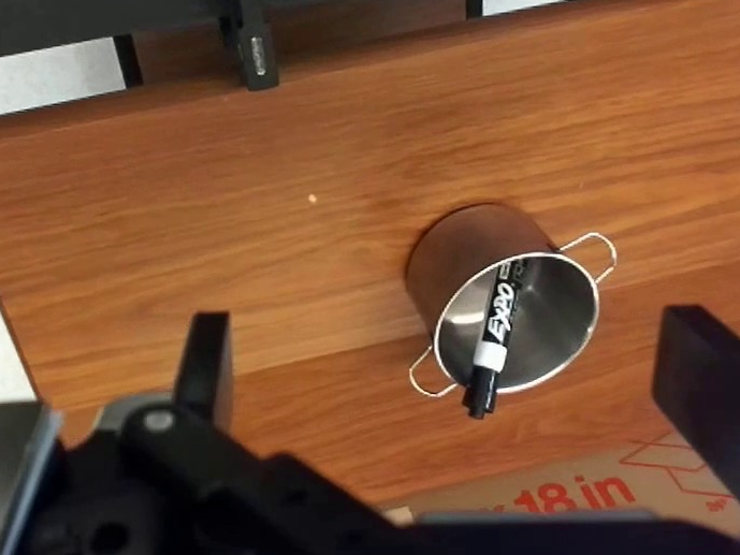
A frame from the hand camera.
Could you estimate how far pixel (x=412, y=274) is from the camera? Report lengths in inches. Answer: 19.3in or so.
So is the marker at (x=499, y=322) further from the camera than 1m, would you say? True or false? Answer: false
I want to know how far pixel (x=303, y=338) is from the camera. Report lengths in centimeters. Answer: Pixel (x=303, y=338) sits about 51.2cm away.
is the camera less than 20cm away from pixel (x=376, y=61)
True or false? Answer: false
